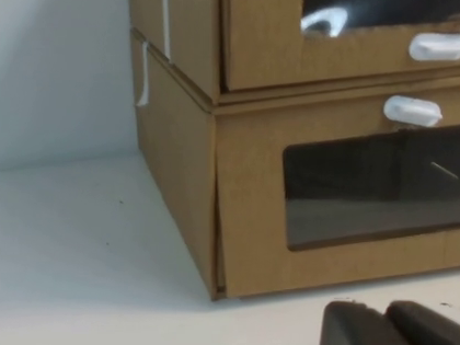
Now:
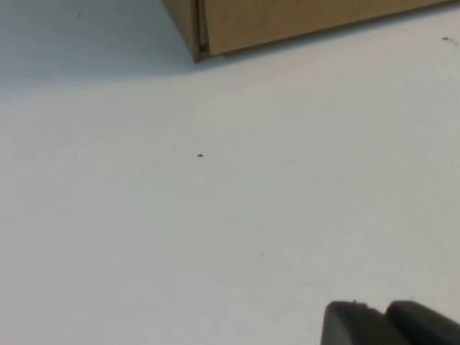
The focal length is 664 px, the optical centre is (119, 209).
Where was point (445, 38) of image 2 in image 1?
[443, 304]
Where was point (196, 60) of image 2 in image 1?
[213, 299]
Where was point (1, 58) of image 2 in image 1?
[33, 278]
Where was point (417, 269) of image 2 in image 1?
out of view
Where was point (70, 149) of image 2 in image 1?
out of view
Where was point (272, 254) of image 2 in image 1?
out of view
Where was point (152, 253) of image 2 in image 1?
out of view
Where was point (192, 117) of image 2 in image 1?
out of view
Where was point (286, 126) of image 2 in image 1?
out of view
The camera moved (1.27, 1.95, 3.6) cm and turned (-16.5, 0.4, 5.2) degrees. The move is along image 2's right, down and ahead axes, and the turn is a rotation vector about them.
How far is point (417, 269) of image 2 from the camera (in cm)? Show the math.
Same point in image 1: out of view, so can't triangulate
Estimated depth ~ 29.1 cm
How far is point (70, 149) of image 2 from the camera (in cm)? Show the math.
Same point in image 1: out of view, so can't triangulate
Estimated depth ~ 40.2 cm
